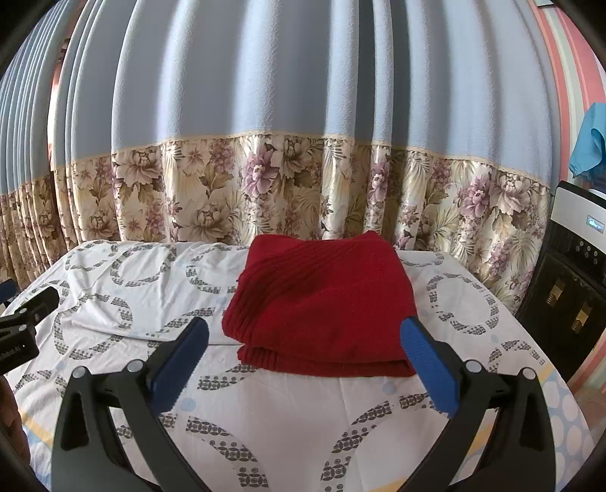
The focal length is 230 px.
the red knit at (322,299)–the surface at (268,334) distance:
6.6 cm
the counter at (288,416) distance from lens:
17.3 cm
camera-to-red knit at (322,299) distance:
23.2 cm
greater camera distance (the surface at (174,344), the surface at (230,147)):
the surface at (230,147)
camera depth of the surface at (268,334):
20.0 cm
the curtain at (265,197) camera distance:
54.8 cm
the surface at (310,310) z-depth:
21.9 cm
